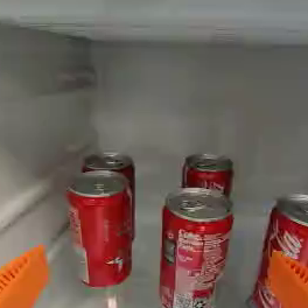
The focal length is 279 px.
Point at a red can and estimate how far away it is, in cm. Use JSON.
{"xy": [195, 255], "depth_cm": 21.3}
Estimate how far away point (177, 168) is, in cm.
43.7
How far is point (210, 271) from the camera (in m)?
0.22
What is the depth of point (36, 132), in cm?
27.7
